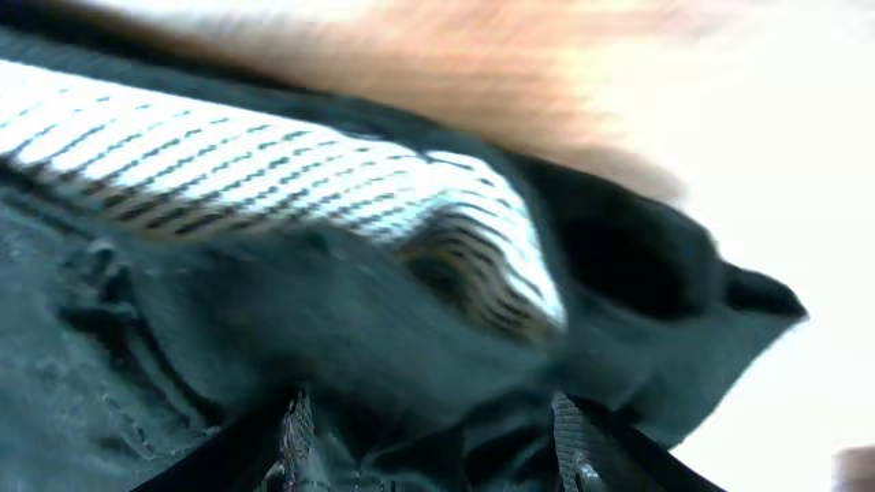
Find: distance between gripper tips and the black cloth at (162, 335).
1. 81 mm 2. 166 mm 3. 56 mm 4. 116 mm
3.
